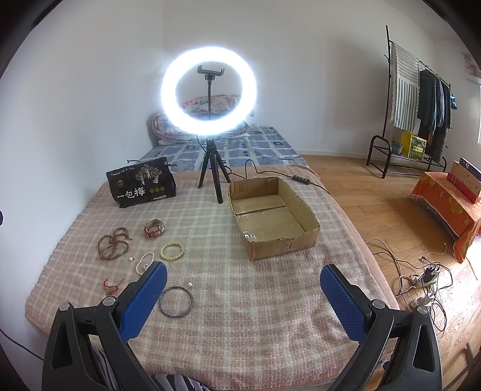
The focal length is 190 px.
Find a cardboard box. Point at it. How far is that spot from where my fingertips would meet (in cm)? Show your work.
Where the fingertips would meet: at (243, 259), depth ≈ 12.9 cm
Cardboard box: at (276, 223), depth ≈ 47.7 cm
Forward = object depth − fingertip depth = 47.7 − 12.9 = 34.8 cm
Right of the fingertips ≈ 8.9 cm
Down from the fingertips ≈ 0.1 cm
Distance = √(forward² + right² + down²) = √(34.8² + 8.9² + 0.1²) = 35.9 cm
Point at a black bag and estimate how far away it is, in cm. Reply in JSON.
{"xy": [142, 182], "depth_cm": 56.2}
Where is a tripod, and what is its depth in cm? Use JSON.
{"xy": [212, 156], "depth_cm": 55.8}
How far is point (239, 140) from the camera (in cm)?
123.2
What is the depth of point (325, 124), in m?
1.675
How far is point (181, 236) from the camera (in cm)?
45.6
